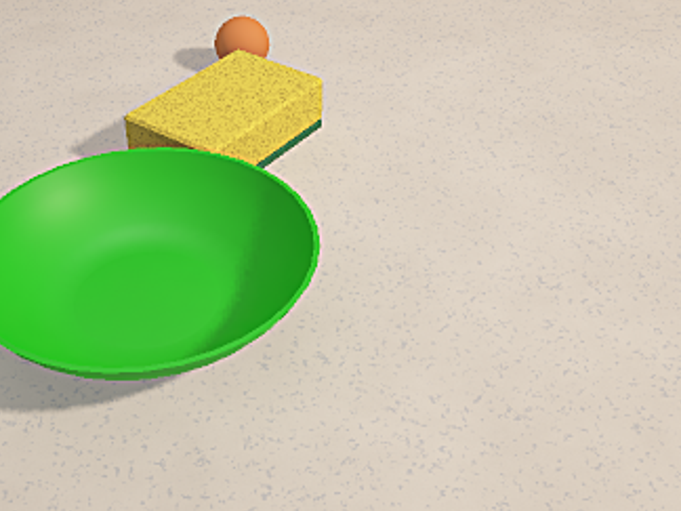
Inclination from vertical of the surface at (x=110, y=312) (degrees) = 90
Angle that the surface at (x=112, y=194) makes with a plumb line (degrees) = 45
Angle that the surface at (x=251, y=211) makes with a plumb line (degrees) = 44
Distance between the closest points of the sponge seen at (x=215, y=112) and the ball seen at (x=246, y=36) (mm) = 21
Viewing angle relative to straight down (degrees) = 51
